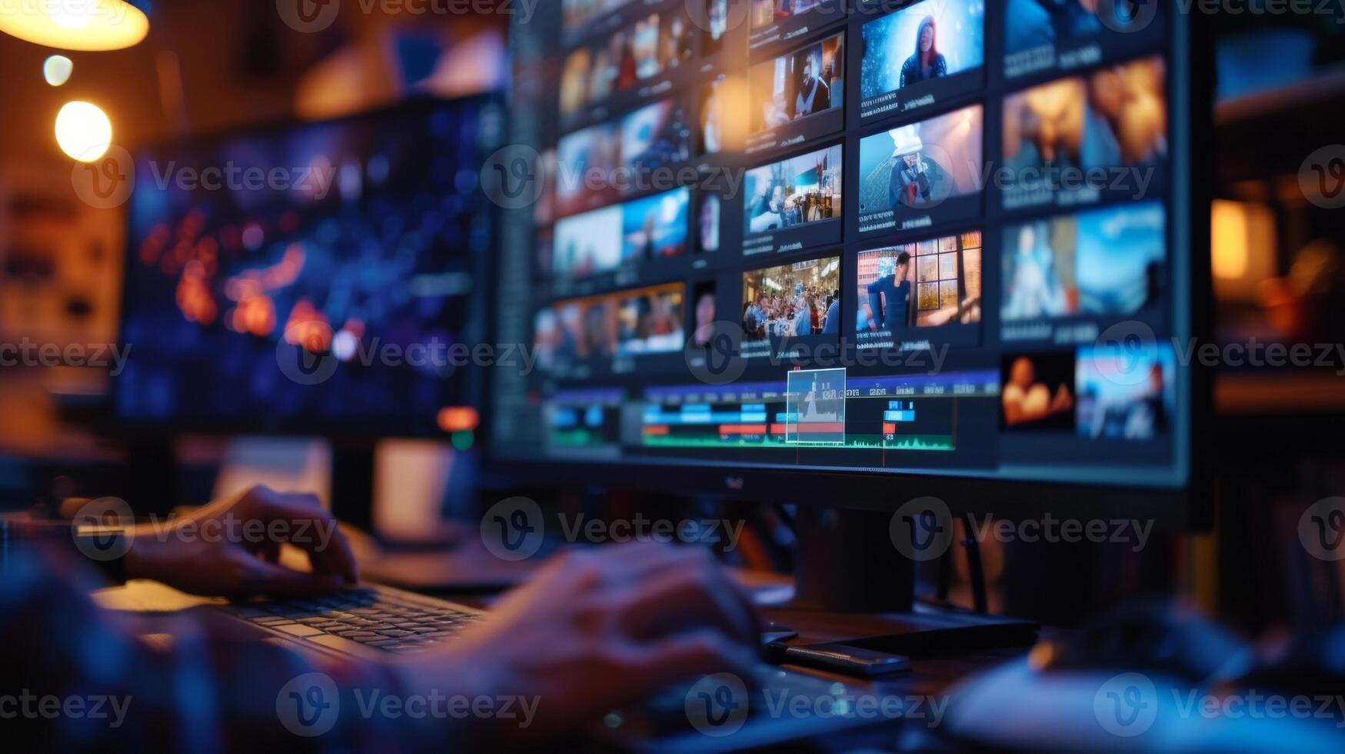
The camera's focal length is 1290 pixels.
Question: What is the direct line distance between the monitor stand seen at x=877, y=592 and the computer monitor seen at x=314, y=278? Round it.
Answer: 93 cm

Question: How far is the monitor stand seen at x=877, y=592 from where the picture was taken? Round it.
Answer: 104 cm

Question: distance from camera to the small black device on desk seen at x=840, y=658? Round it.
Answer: 85 cm

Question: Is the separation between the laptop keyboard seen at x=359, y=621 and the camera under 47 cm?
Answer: No

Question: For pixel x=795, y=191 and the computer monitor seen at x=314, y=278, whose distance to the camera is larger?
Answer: The computer monitor seen at x=314, y=278

